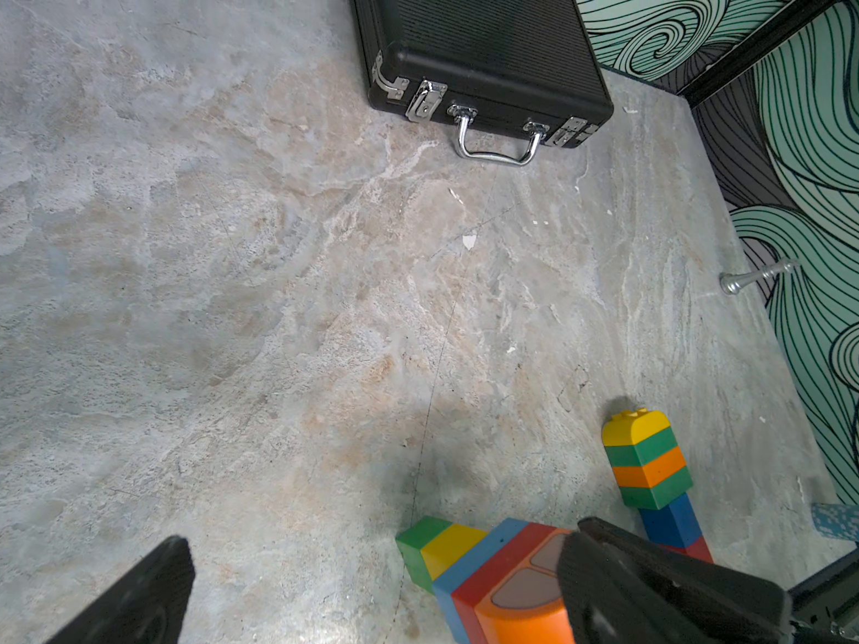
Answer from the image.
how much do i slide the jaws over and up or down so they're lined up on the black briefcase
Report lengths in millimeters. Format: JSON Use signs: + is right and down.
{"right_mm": 119, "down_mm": -148}

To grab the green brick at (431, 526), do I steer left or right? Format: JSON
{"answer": "right"}

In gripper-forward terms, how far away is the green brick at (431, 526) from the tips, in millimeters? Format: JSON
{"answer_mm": 120}

